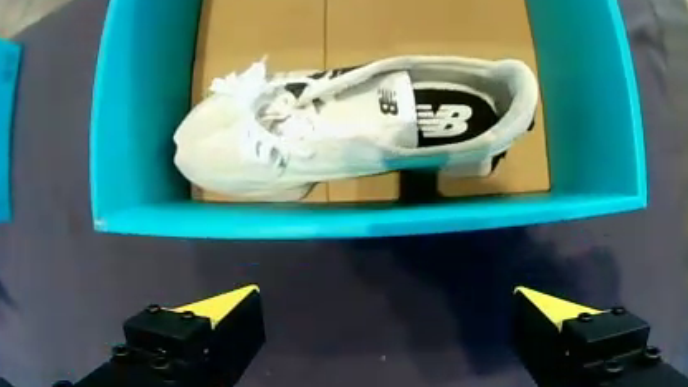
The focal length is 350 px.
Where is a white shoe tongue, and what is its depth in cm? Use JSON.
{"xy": [377, 108], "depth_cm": 22.0}
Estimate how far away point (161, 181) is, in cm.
25.7
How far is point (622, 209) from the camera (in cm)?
18.0
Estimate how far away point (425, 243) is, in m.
0.314
